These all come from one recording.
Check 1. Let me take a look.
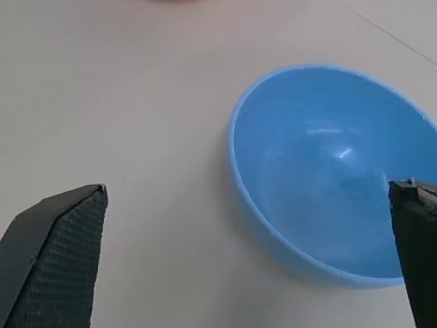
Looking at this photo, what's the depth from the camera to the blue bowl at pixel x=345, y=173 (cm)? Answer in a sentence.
That's 29 centimeters.
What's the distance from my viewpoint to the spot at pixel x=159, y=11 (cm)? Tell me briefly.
Estimated at 35 centimeters.
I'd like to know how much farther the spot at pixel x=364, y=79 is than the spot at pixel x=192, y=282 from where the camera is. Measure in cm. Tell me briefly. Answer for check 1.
5 centimeters, approximately.
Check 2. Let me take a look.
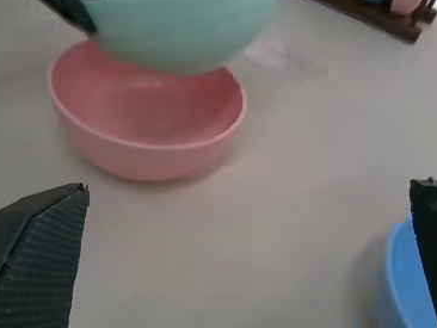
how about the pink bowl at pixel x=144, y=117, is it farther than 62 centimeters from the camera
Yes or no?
no
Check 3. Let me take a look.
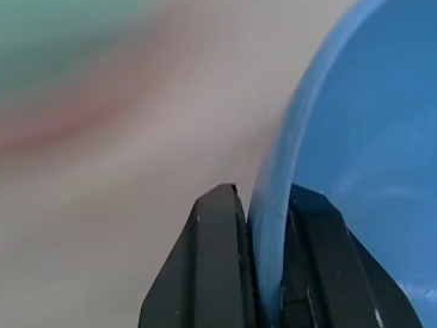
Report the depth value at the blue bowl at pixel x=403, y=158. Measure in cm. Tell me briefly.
Depth: 13 centimeters.
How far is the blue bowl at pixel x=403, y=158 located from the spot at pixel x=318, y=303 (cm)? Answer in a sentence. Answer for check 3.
The distance is about 9 centimeters.
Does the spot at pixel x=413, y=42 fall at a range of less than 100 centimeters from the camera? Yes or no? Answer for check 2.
yes
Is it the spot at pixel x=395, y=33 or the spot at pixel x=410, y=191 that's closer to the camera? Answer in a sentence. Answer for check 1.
The spot at pixel x=410, y=191 is nearer the lens.
